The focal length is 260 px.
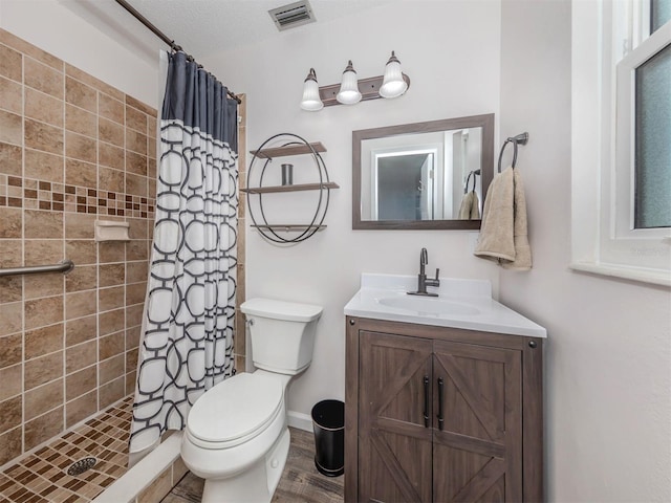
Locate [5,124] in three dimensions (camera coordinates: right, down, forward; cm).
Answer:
(-158, -61, 123)

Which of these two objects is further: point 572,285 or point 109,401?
point 109,401

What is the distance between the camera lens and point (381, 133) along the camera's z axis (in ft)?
4.74

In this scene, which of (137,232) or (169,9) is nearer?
(169,9)

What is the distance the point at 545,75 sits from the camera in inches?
37.5

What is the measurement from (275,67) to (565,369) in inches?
84.1

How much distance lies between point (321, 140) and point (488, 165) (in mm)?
941

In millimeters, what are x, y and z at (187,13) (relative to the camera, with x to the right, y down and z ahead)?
(-868, -1395, 1495)

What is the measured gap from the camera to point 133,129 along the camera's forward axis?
1.80 m

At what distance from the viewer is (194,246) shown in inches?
52.4

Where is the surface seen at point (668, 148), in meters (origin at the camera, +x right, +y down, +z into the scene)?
(0.81, -0.25, 0.62)

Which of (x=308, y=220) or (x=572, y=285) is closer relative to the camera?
(x=572, y=285)

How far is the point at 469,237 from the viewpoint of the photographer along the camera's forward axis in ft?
4.40

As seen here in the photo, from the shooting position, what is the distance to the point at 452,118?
1343mm

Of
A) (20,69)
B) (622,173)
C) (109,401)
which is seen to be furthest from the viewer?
(109,401)

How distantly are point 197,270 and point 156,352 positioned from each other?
16.3 inches

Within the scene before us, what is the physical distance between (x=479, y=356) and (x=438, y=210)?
751 millimetres

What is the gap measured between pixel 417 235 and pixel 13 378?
2175mm

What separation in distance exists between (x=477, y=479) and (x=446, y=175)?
130cm

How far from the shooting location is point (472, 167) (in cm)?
132

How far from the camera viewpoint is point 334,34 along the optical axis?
1549 millimetres

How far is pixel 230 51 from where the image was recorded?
1.79 m

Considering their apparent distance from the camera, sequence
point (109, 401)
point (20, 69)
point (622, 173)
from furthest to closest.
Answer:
point (109, 401), point (20, 69), point (622, 173)
